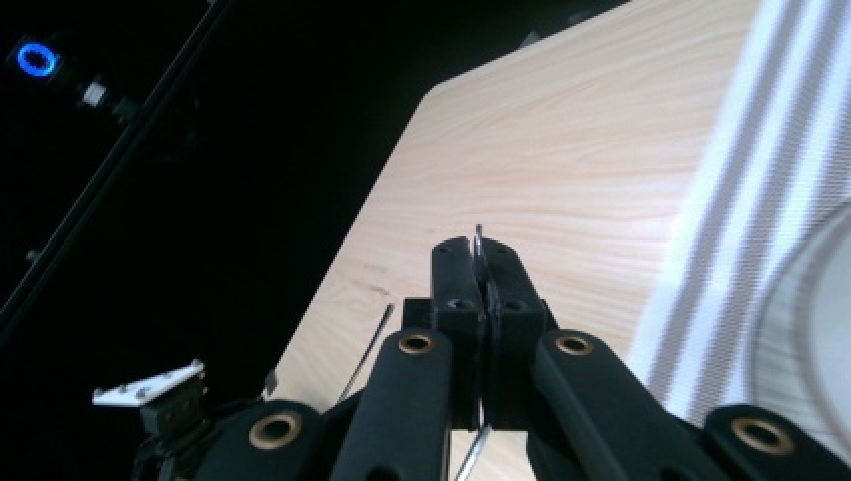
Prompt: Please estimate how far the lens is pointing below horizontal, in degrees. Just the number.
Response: 28

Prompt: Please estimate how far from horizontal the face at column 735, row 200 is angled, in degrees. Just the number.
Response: 0

